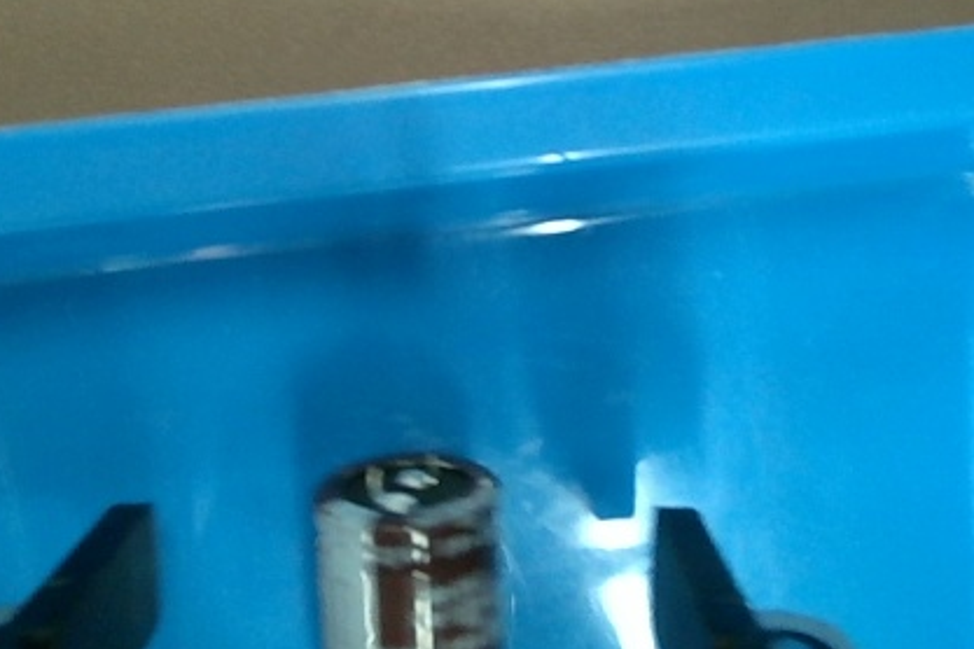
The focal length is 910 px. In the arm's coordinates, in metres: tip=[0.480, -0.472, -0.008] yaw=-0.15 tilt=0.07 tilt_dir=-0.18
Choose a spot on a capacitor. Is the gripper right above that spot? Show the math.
Capacitor: pixel (409, 545)
Spot straight below the gripper: (403, 564)
Offset right in the picture ≈ 0.000 m
Offset up in the picture ≈ 0.018 m
Picture right, in the arm's axes = (cos(yaw), sin(yaw)) = (cos(-0.15), sin(-0.15)) = (0.989, -0.149)
Picture up, in the arm's axes = (-sin(yaw), cos(yaw)) = (0.149, 0.989)
Move = offset right · picture right + offset up · picture up = 0.000 · (0.989, -0.149) + 0.018 · (0.149, 0.989) = (0.003, 0.018) m
Goal = tip + move = (0.480, -0.472) + (0.003, 0.018) = (0.483, -0.454) m
Length of the move = √(0.003² + 0.018²) = 0.018 m
Lined up (within 0.02 m)? 0.018 < 0.02, so yes
